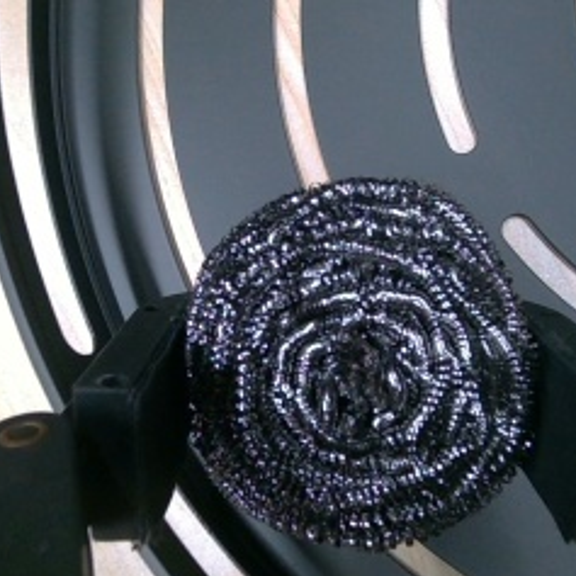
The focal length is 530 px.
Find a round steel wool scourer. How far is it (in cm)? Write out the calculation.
Location: (360, 346)
Edge pixels: (360, 181), (360, 545)
Apparent span = 545 - 181 = 364 px
Physical span ≈ 4.6 cm
Distance = focal length × physical span / apparent span = 530 × 4.6 / 364 = 6.7 cm
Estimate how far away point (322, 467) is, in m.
0.065
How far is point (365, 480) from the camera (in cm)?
6.4
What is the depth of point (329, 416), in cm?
6.5
